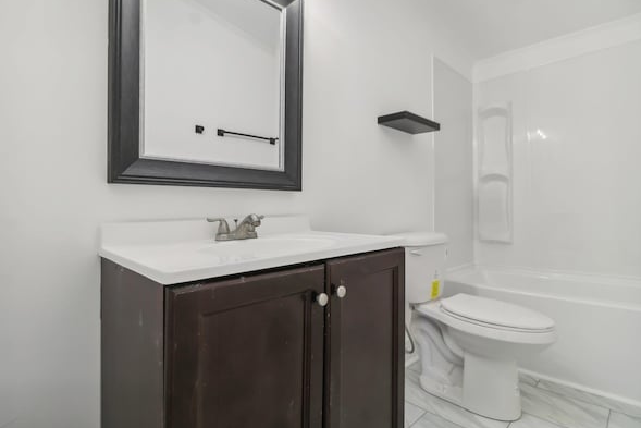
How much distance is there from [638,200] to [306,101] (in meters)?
2.35

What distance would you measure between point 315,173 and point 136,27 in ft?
2.83

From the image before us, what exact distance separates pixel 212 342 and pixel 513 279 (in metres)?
2.71

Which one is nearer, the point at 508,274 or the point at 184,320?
the point at 184,320

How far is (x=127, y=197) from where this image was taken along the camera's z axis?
1.00 metres

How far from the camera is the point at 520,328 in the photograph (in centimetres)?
151

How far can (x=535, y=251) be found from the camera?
269 cm

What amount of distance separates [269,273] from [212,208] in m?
0.52

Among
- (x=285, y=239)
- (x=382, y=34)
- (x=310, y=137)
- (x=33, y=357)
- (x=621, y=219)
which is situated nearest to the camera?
(x=33, y=357)

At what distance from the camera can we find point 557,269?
259cm

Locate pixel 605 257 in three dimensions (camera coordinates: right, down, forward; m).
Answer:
(1.99, 0.30, 2.40)

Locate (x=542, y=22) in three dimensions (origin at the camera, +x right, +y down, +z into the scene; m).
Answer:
(1.54, -1.33, 2.36)

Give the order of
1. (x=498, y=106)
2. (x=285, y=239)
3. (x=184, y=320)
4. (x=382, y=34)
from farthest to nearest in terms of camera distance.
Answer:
(x=498, y=106)
(x=382, y=34)
(x=285, y=239)
(x=184, y=320)

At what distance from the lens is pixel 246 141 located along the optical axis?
1296 mm

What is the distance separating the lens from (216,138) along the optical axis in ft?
3.96

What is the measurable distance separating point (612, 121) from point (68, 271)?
127 inches

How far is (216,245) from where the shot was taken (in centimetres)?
106

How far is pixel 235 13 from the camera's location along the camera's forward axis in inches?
49.2

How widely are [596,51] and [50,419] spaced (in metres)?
3.56

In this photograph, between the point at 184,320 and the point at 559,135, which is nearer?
the point at 184,320

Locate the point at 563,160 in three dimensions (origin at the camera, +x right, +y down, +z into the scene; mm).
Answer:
(1832, -404, 2588)

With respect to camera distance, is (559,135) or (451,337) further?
(559,135)

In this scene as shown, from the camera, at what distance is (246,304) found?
28.7 inches
